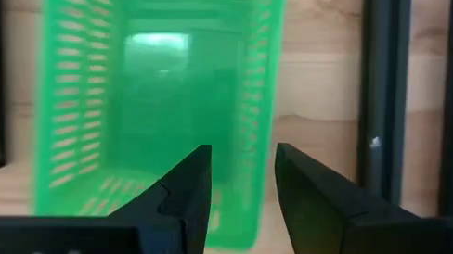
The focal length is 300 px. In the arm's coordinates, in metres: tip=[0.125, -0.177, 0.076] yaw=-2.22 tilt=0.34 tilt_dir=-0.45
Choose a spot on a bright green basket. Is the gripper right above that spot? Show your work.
Bright green basket: at (163, 6)
Spot straight below the gripper: (243, 132)
Gap right in the image ~ -0.052 m
Gap up in the image ~ 0.080 m
Image right, in the arm's axes = (cos(yaw), sin(yaw)) = (cos(-2.22), sin(-2.22)) = (-0.605, -0.797)
Image up, in the arm's axes = (-sin(yaw), cos(yaw)) = (0.797, -0.605)
Move = gap right * image right + gap up * image up = -0.052 * (-0.605, -0.797) + 0.080 * (0.797, -0.605) = (0.095, -0.007) m
Target = tip + move = (0.125, -0.177) + (0.095, -0.007) = (0.220, -0.184) m
Distance to move = sqrt(0.095**2 + (-0.007)**2) = 0.095 m
Lined up (within 0.02 m)? 0.095 >= 0.02, so no
